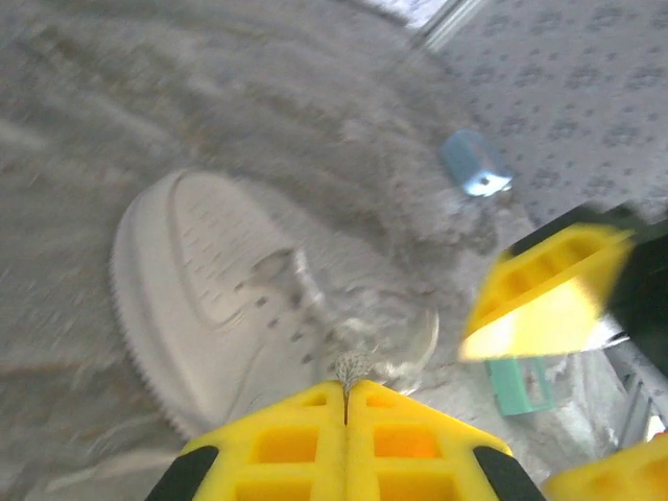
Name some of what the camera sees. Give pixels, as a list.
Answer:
- lace (351, 367)

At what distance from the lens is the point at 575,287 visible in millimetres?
141

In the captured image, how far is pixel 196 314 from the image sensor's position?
0.21 meters

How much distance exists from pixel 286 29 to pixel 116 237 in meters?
0.34

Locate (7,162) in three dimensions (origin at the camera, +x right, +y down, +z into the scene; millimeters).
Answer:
(-186, -50, 227)

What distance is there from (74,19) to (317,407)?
1.150ft

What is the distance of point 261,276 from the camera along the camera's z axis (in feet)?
0.71

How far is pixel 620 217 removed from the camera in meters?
0.14

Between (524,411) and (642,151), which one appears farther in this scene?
(642,151)

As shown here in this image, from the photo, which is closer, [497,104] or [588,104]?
[588,104]

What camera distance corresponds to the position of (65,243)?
0.23 meters

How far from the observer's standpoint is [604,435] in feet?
1.72

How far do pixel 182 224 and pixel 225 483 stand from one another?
186 millimetres

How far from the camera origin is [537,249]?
0.15m

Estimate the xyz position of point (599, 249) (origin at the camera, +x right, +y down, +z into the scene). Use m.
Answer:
(0.089, 0.000, 0.138)

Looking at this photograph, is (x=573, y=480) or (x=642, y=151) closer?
(x=573, y=480)

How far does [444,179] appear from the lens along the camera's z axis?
0.55 metres
